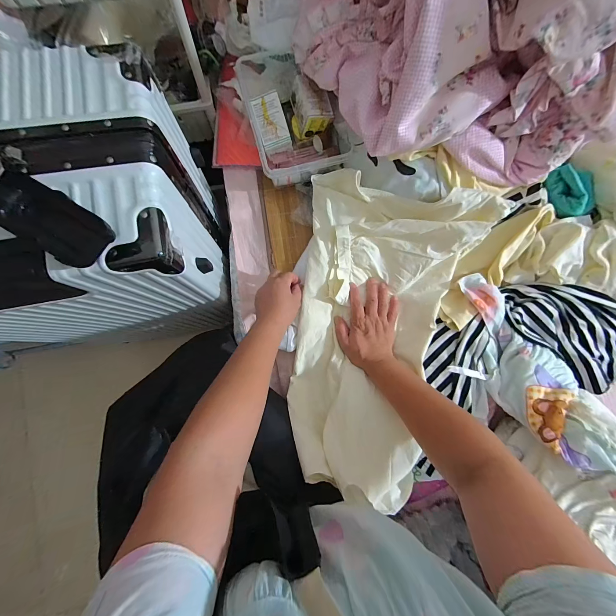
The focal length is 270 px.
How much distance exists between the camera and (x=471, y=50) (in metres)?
0.31

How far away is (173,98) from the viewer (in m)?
0.52

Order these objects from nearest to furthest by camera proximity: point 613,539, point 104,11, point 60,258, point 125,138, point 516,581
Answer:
point 516,581, point 60,258, point 125,138, point 613,539, point 104,11

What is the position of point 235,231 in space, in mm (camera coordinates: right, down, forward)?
(-147, -154, 544)

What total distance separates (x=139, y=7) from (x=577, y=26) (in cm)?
68.4

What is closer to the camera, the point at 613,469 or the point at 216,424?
the point at 216,424

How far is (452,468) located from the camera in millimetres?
318

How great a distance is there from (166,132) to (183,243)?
14.1cm

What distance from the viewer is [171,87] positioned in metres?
0.52

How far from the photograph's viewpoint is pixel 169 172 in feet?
1.04

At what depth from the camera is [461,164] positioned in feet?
1.30

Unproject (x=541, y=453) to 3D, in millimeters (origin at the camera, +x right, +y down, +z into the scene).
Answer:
(333, 208, 383)

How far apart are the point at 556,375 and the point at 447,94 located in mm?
433

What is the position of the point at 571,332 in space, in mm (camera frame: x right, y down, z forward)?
(453, 43, 461)

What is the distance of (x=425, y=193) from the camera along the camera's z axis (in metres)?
0.43

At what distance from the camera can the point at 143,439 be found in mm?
421

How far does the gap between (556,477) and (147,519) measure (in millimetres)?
478

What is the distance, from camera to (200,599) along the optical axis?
179mm

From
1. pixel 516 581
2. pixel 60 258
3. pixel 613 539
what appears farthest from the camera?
pixel 613 539

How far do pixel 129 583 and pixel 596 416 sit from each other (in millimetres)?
550

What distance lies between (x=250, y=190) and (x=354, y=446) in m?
0.51

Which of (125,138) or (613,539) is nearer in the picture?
(125,138)

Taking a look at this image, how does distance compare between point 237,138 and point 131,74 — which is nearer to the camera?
point 131,74
